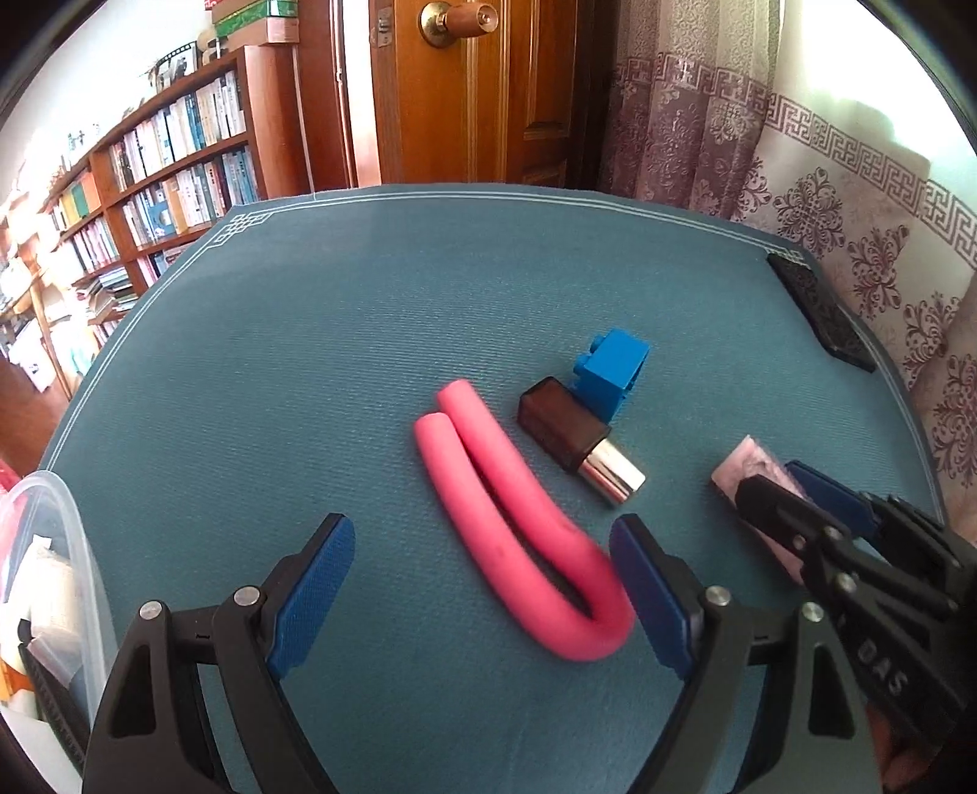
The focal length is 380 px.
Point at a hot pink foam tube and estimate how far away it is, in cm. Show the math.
Position in the image: (466, 426)
Endpoints: (475, 562), (552, 501)
Size in the image = sqrt((552 - 475)^2 + (562 - 501)^2) = 98 px
True size ≈ 3.3 cm
Distance = focal length * true size / size in the image = 380 * 3.3 / 98 = 12.8 cm
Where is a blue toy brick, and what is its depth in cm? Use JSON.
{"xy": [609, 371], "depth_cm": 13.9}
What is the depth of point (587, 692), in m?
0.096
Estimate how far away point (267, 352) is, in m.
0.193
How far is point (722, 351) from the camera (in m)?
0.195
